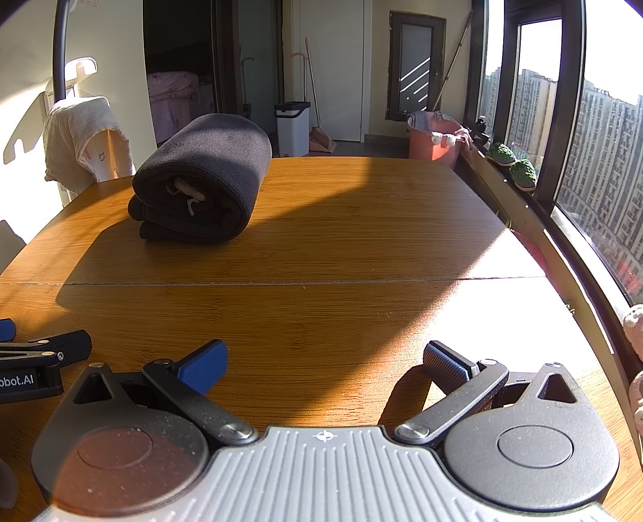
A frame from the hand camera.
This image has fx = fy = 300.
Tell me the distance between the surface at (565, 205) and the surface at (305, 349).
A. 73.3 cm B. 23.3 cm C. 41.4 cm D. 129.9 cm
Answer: D
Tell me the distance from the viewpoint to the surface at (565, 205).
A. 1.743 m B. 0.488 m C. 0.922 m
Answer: C
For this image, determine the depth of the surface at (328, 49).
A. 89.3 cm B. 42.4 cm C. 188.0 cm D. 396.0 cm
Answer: C
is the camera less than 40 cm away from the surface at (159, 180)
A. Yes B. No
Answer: A
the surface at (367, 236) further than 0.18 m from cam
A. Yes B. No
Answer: A
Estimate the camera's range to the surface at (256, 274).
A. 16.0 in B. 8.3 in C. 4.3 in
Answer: B
